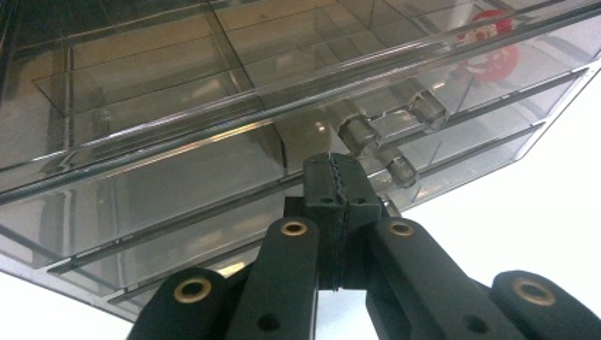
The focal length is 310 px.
Depth comparison between point x=92, y=293 and point x=81, y=235: which is farther?
Answer:
The farther one is point x=92, y=293.
how far point x=142, y=200 from point x=81, y=235
(Unit: millimeters) No need to be exact.
Answer:
Looks like 21 mm.
Out of point x=526, y=262 and point x=142, y=200, which one is the farther away?
Answer:
Farther: point x=526, y=262
